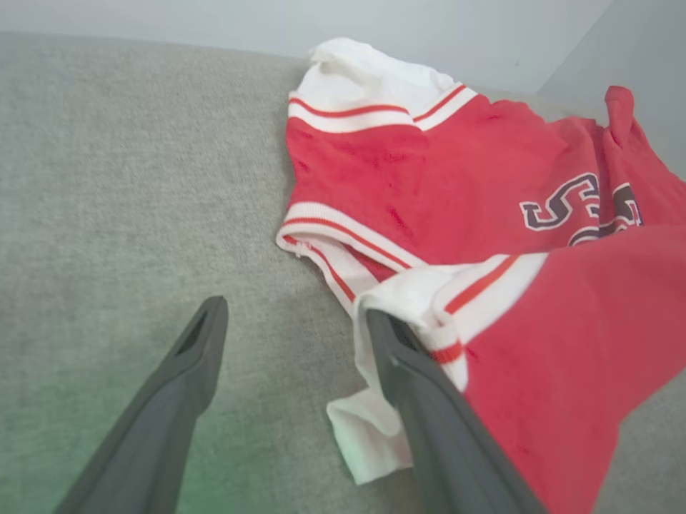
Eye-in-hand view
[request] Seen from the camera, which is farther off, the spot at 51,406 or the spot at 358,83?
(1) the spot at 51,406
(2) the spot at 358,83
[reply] 2
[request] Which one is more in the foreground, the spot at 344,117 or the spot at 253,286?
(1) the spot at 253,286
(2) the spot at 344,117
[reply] 1
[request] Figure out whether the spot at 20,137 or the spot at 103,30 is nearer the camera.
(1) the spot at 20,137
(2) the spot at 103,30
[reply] 1
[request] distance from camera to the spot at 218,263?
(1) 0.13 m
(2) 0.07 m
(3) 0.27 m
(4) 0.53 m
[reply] 1
